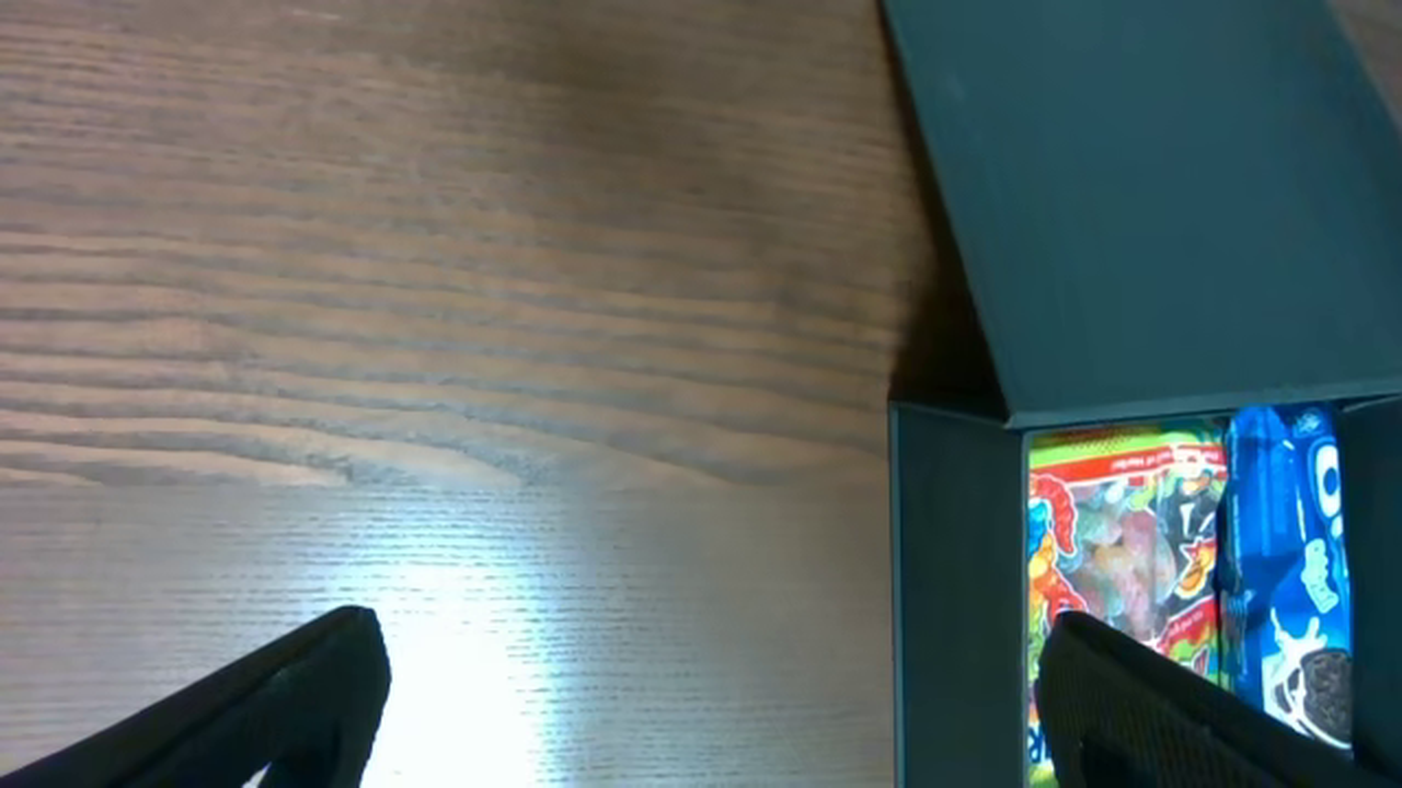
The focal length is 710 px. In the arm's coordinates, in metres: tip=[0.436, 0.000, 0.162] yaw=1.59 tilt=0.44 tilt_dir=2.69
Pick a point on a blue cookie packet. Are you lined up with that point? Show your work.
Blue cookie packet: at (1282, 568)
Going straight down, the gripper lands at: (608, 456)
Gap right in the image ≈ 0.262 m
Gap up in the image ≈ -0.045 m
Image right, in the arm's axes = (cos(yaw), sin(yaw)) = (cos(1.59), sin(1.59)) = (-0.019, 1.000)
Image up, in the arm's axes = (-sin(yaw), cos(yaw)) = (-1.000, -0.019)
Move = gap right × image right + gap up × image up = 0.262 × (-0.019, 1.000) + (-0.045) × (-1.000, -0.019) = (0.040, 0.263) m
Goal = tip + move = (0.436, 0.000) + (0.040, 0.263) = (0.476, 0.263) m
Distance to move = √(0.040² + 0.263²) = 0.266 m
Lined up (within 0.02 m)? 0.266 ≥ 0.02, so no
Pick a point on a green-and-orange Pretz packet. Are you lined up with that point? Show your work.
Green-and-orange Pretz packet: at (1127, 482)
Going straight down, the gripper lands at: (608, 456)
Gap right in the image ≈ 0.196 m
Gap up in the image ≈ -0.010 m
Image right, in the arm's axes = (cos(yaw), sin(yaw)) = (cos(1.59), sin(1.59)) = (-0.019, 1.000)
Image up, in the arm's axes = (-sin(yaw), cos(yaw)) = (-1.000, -0.019)
Move = gap right × image right + gap up × image up = 0.196 × (-0.019, 1.000) + (-0.010) × (-1.000, -0.019) = (0.006, 0.196) m
Goal = tip + move = (0.436, 0.000) + (0.006, 0.196) = (0.442, 0.196) m
Distance to move = √(0.006² + 0.196²) = 0.196 m
Lined up (within 0.02 m)? 0.196 ≥ 0.02, so no
